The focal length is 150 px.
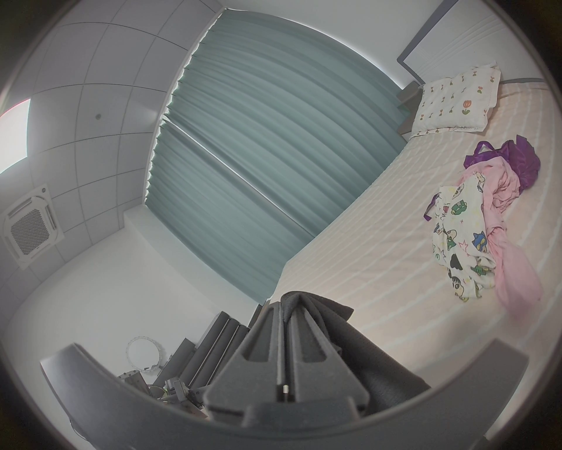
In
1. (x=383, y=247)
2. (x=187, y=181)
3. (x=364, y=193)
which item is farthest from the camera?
(x=187, y=181)

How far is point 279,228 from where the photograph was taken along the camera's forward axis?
1.745 metres

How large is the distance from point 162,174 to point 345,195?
98.97 inches

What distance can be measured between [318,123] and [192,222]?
205.4 centimetres

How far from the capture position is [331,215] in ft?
4.989

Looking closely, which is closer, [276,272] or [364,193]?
[364,193]

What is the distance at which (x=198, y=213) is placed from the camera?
1.948 meters

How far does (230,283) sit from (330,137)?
253.0 centimetres

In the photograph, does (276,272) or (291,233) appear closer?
(291,233)

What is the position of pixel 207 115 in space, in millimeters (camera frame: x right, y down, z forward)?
(-824, -1228, 1358)

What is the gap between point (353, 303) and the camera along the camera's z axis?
451 mm

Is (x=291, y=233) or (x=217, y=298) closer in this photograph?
(x=291, y=233)

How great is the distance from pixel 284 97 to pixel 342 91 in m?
0.522

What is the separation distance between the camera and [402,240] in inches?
17.29

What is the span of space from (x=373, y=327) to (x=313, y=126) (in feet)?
4.825

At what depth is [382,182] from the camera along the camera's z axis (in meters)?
0.859

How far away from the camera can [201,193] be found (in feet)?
5.920

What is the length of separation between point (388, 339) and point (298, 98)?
5.479 feet

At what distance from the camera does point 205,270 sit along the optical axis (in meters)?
2.318

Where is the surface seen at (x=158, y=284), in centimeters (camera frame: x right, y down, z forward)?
(-184.5, 88.4, 180.0)

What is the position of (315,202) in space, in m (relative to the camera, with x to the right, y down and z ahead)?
(0.355, -0.238, 1.504)

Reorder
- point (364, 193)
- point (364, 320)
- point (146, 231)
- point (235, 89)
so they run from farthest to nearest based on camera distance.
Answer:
point (146, 231) → point (235, 89) → point (364, 193) → point (364, 320)

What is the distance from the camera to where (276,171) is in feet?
4.823
